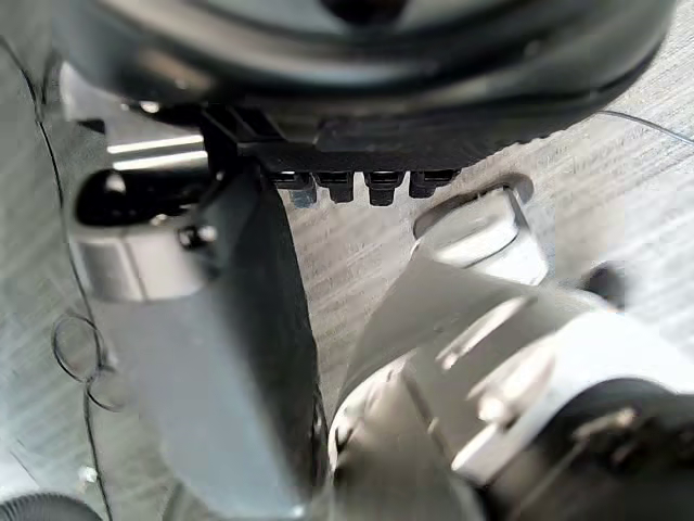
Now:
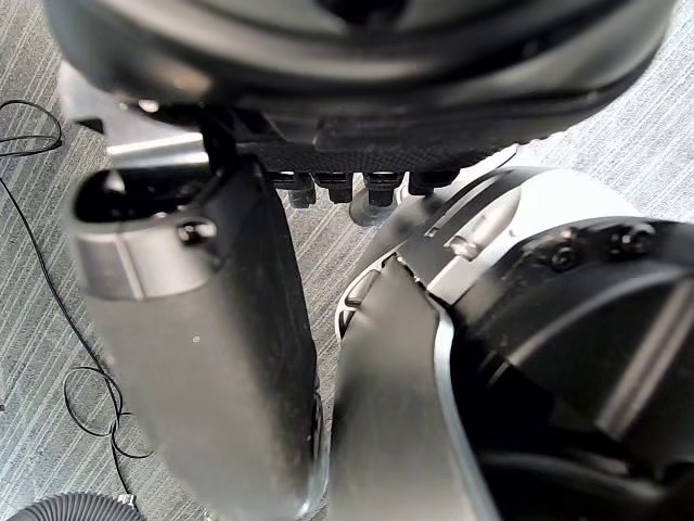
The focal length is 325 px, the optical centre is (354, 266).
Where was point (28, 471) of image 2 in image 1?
[2, 391]
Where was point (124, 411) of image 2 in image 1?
[105, 365]
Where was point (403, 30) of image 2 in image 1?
on the gripper
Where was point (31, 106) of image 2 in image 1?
hidden
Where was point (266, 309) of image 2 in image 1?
on the gripper
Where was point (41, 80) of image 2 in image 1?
hidden
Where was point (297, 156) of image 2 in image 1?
on the gripper
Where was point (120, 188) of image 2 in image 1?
on the gripper
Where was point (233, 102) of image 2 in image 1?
on the gripper
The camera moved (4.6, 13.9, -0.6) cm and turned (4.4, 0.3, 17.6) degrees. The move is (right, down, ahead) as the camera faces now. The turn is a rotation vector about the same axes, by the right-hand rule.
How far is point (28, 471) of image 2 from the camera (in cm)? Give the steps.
In image 1: (2, 391)
Lens distortion: too large to triangulate
Depth ≈ 87.8 cm
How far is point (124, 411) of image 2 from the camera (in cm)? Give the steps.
In image 1: (105, 365)
Lens distortion: small
With the camera's turn undone = (105, 365) rotated by (-4.4, -0.3, -17.6) degrees = (140, 468)
Parallax in y = 468 - 411 = 57 px
Pixels from centre = 468 - 266 = 202 px
Depth = (focal length * move down - pixels from centre * move ahead) / parallax = (325 * 13.9 - 202 * (-0.6)) / 57 = (4517.5 - (-121.2)) / 57 = 4638.7 / 57 = 81.4 cm
